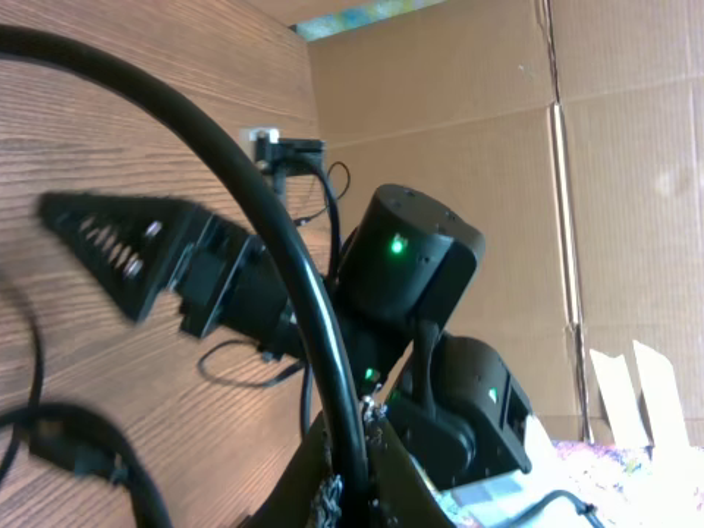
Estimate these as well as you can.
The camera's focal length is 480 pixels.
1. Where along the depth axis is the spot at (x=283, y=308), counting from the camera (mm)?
That's 267 mm.
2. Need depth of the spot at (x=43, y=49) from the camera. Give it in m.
Roughly 0.079 m from the viewpoint.
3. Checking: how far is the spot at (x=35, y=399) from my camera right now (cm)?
It's roughly 40.5 cm from the lens.
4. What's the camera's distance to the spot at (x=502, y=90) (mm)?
Close to 818 mm.
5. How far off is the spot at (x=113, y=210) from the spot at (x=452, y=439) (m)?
Around 0.205 m.
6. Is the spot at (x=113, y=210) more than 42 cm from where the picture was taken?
no
